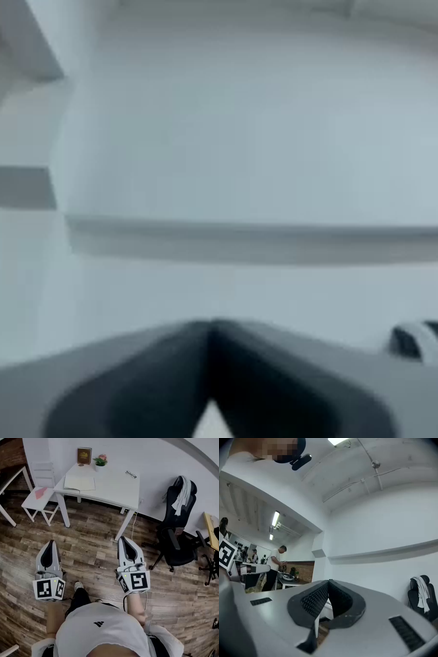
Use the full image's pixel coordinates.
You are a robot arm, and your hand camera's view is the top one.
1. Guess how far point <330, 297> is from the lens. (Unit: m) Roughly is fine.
approximately 1.28 metres
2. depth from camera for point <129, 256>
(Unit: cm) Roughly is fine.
approximately 130 centimetres
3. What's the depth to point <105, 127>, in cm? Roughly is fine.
approximately 134 centimetres
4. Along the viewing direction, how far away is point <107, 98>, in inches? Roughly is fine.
approximately 55 inches
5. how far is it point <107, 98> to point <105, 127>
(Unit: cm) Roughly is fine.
approximately 20 centimetres
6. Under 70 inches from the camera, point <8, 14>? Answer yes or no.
yes
